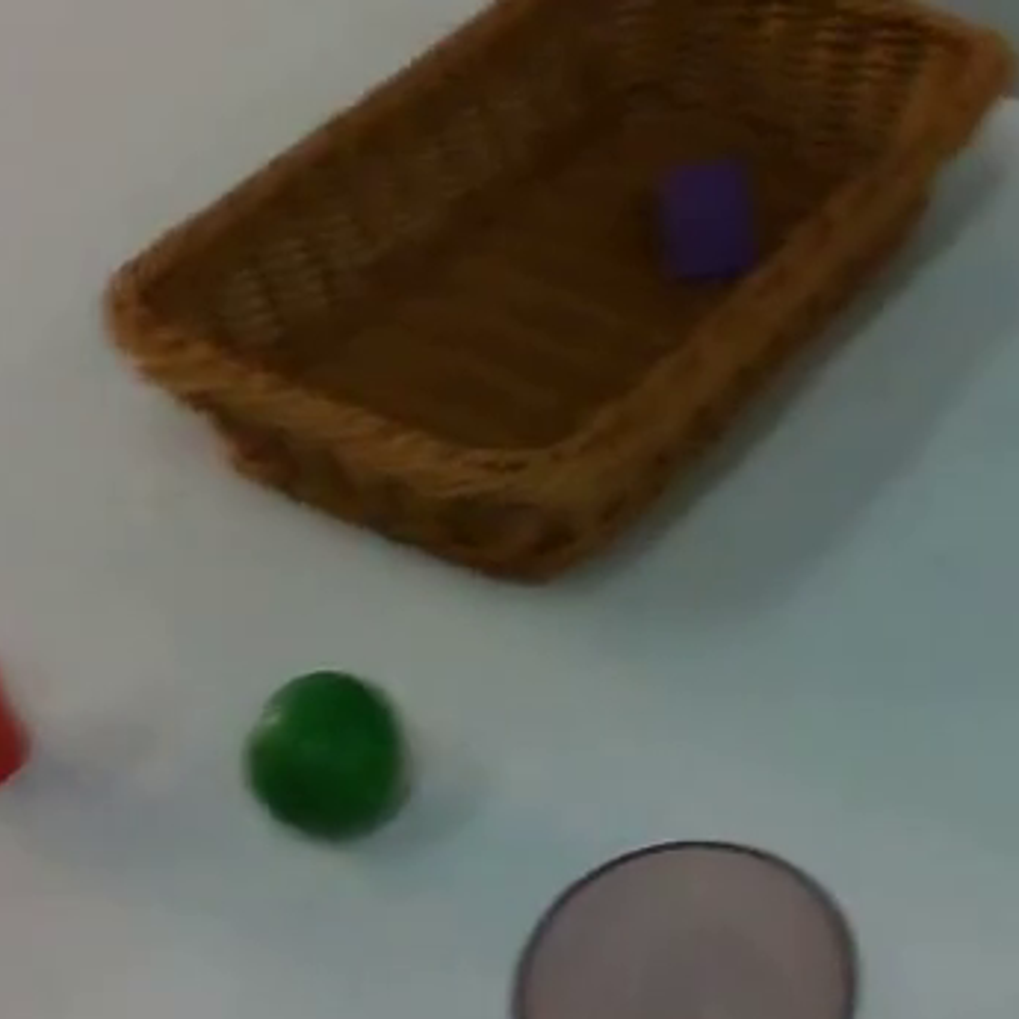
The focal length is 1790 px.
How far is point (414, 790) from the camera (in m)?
0.523
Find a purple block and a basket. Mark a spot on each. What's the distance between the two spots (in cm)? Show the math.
Purple block: pixel (704, 193), depth ≈ 66.6 cm
Basket: pixel (429, 326), depth ≈ 66.4 cm
Difference across the image ≈ 11.2 cm
Depth difference = 66.6 − 66.4 = 0.2 cm
Distance = √(difference across the image² + depth difference²) = √(11.2² + 0.2²) = 11.2 cm
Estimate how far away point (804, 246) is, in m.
0.594
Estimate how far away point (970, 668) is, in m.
0.542
